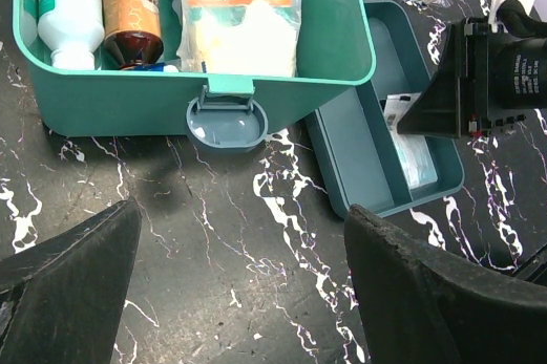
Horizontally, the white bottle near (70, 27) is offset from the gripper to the left.
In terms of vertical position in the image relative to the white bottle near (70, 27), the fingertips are further down.
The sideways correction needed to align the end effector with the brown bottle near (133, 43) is 8cm left.
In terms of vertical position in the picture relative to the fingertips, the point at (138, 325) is further down.
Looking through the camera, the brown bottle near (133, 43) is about 30cm away.
